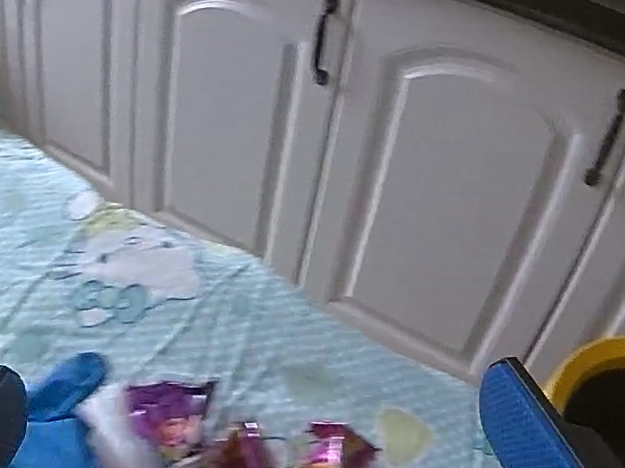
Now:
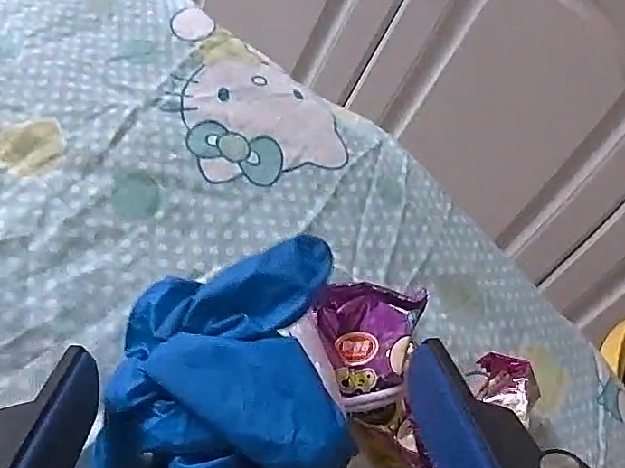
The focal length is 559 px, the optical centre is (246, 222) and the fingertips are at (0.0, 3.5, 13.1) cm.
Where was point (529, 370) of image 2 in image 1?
[345, 431]
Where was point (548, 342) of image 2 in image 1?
[409, 405]
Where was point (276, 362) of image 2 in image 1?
[53, 434]
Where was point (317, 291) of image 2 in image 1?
[92, 387]
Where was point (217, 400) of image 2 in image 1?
[26, 459]
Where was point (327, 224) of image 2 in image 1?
[181, 343]
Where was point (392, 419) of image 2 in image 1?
out of view
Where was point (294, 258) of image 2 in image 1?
[77, 368]
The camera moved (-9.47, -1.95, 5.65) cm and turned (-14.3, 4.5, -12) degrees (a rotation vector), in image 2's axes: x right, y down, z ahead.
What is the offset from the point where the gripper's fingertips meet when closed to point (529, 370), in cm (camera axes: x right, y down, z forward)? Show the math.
Match in image 1: (345, 431)
Lens distortion: too large to triangulate
Estimated depth ~ 18.3 cm
Right of the camera ~ 10.5 cm
Down from the camera ~ 5.5 cm
From the fingertips = (right, down, depth) - fingertips = (10.5, 5.5, 18.3) - (0.0, 3.5, 13.1) = (10.5, 2.0, 5.2) cm
Would the fingertips close on that exact spot? no
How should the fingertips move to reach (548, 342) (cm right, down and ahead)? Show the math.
Match in image 1: (409, 405)
Lens distortion: too large to triangulate
Estimated depth ~ 23.4 cm
Right of the camera ~ 14.4 cm
Down from the camera ~ 5.7 cm
From the fingertips = (right, down, depth) - fingertips = (14.4, 5.7, 23.4) - (0.0, 3.5, 13.1) = (14.4, 2.2, 10.3) cm
Would the fingertips close on that exact spot? no
